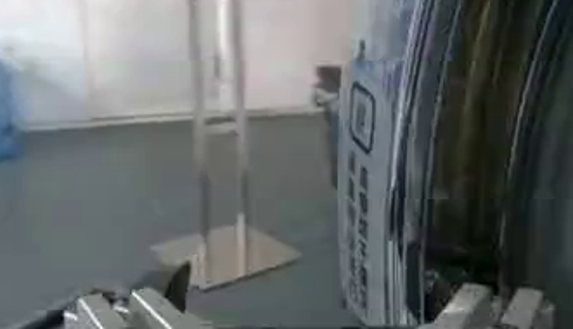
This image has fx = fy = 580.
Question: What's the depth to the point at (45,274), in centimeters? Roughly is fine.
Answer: 137 centimeters

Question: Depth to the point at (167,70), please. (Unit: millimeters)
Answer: 2991 millimeters

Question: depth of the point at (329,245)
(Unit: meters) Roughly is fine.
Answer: 1.53 meters

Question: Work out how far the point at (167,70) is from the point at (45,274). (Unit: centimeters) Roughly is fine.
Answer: 179 centimeters

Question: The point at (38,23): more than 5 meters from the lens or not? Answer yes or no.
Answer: no

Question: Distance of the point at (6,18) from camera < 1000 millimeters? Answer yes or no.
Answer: no

